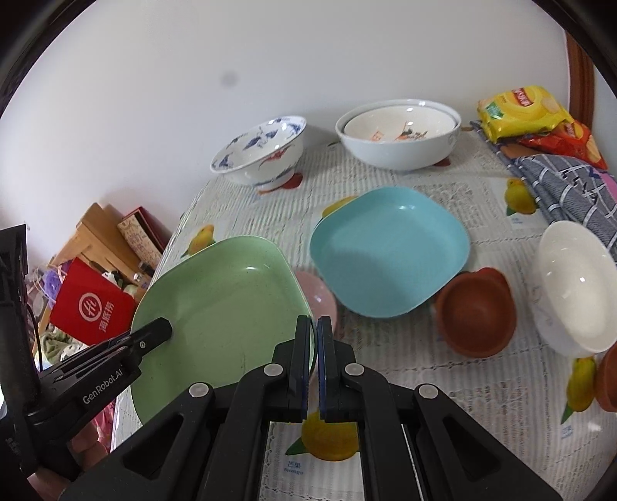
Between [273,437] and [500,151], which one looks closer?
[273,437]

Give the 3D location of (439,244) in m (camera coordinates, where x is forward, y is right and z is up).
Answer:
(0.215, 0.126, 0.019)

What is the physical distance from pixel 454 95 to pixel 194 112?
1.777ft

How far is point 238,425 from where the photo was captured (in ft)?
0.163

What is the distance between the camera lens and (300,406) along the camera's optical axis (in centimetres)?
6.5

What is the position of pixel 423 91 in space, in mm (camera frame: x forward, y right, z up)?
(328, 208, 325)

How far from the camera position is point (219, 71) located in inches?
12.85

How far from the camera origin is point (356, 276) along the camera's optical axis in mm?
233

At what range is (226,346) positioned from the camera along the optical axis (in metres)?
0.152

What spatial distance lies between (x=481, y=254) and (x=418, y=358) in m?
0.126

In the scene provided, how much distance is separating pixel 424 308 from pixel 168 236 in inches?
31.71

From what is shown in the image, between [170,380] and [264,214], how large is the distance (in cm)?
27.0

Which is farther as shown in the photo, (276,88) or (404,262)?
(276,88)

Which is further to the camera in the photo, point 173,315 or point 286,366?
point 173,315

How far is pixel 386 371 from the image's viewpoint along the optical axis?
173 mm

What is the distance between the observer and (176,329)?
0.555 ft

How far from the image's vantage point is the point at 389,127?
1.187 ft

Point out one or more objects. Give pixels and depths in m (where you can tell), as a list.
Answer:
- brown bowl [476,312]: 0.161 m
- white bowl [575,285]
- blue square plate [390,251]: 0.236 m
- pink bowl [318,297]: 0.191 m
- blue-patterned bowl [262,152]
- checked cloth [567,185]
